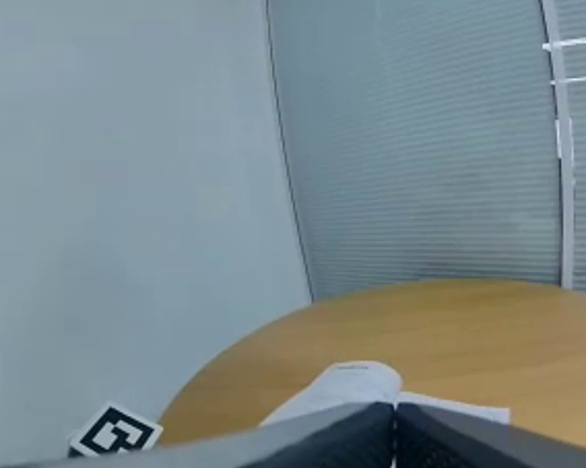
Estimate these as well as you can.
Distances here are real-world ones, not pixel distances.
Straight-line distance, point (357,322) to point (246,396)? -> It's about 12.9 in.
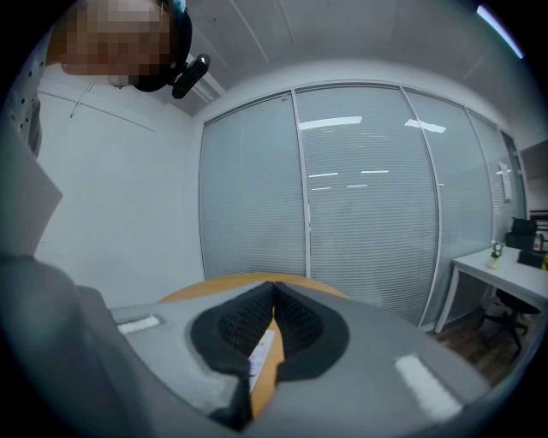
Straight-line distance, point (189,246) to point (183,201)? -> It's about 20.7 in.
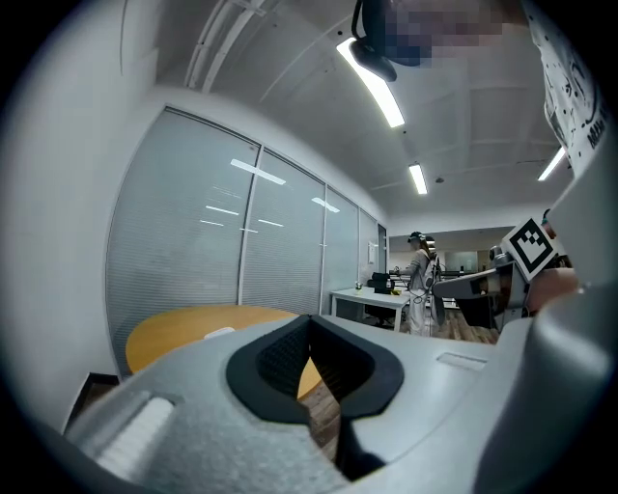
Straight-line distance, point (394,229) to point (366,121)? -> It's about 136.0 in.
